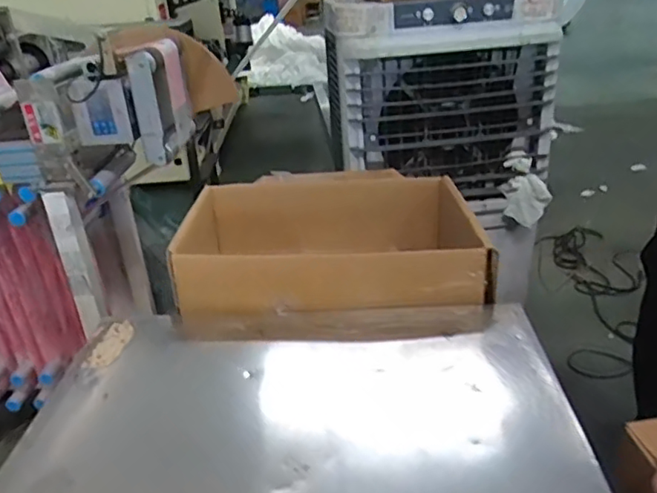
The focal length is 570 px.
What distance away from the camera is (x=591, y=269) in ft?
8.17

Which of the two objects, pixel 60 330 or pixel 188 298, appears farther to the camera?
pixel 60 330

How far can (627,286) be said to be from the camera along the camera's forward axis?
2373 millimetres

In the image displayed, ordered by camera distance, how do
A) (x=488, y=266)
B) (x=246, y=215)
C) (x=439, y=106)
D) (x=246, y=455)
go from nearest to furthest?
(x=246, y=455)
(x=488, y=266)
(x=246, y=215)
(x=439, y=106)

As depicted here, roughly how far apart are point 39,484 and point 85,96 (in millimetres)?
817

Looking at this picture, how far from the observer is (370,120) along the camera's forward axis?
5.526ft

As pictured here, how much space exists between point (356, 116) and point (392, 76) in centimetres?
15.0

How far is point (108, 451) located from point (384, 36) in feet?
4.09

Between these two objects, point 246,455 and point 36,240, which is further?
point 36,240

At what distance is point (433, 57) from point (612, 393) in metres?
1.22

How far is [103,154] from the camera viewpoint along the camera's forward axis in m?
1.44

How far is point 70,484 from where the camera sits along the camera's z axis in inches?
26.58

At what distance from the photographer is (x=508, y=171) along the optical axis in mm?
1774

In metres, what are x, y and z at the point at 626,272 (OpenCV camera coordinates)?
(1.278, 0.110, 2.439)

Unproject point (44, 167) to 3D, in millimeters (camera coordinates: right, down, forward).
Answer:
(-613, -171, 1236)

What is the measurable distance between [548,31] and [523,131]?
0.30 metres

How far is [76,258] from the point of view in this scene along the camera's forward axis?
1.30 meters

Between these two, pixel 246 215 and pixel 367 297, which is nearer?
pixel 367 297

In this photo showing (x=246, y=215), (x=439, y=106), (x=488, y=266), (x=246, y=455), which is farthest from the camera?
(x=439, y=106)

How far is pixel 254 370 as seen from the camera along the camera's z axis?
0.82 meters

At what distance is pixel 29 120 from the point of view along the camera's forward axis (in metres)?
1.19

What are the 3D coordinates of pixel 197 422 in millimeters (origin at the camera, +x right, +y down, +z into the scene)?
(-174, 233, 756)

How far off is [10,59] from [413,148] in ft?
3.64
